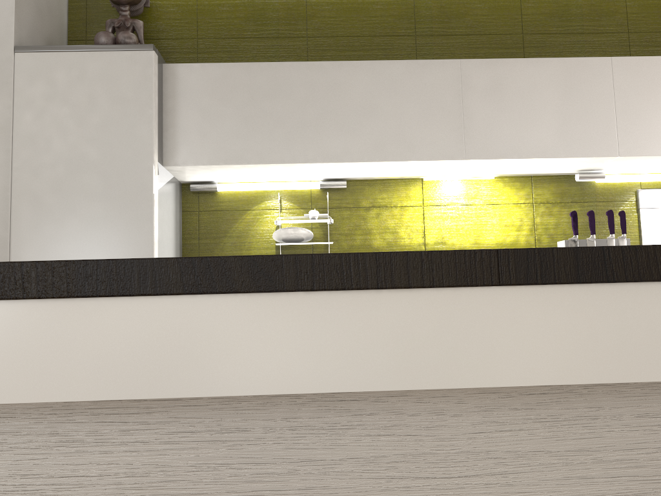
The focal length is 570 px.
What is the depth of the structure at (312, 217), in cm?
259.2
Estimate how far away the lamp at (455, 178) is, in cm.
268.9
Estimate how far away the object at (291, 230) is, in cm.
255.5
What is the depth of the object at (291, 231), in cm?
255.4
